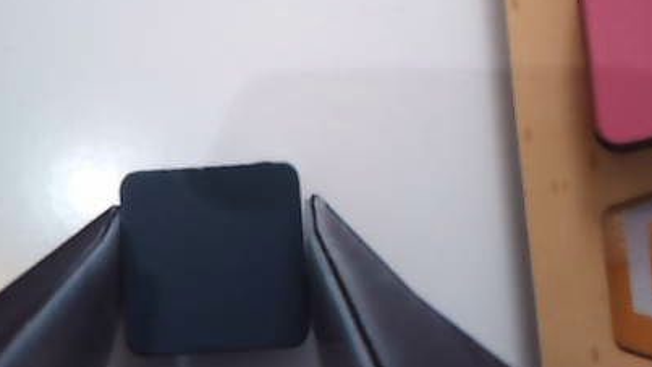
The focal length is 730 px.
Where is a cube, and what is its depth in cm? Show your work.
Location: (214, 254)
Edge pixels: (206, 166), (218, 350)
Apparent size = √((218 - 206)² + (350 - 166)²) = 184 px
Real size ≈ 2.9 cm
Depth = focal length · real size / apparent size = 730 · 2.9 / 184 = 11.5 cm
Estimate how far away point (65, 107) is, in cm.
13.5
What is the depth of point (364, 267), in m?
0.095
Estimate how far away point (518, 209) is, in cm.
13.0
